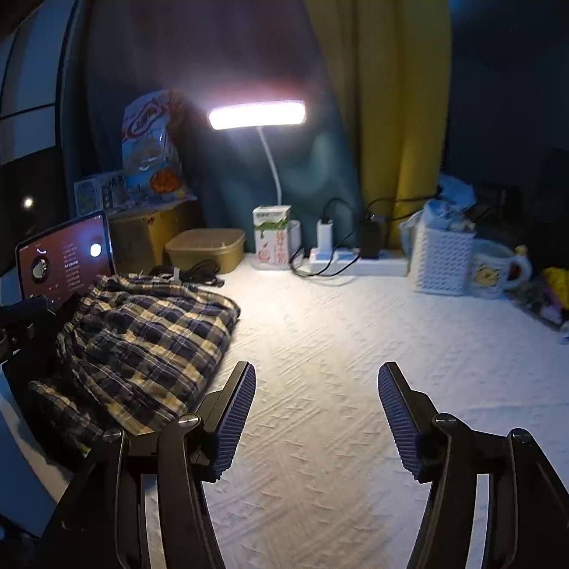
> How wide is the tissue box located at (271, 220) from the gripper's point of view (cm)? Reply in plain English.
I'd say 6.5 centimeters.
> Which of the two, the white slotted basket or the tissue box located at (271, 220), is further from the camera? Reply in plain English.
The tissue box, it's more distant.
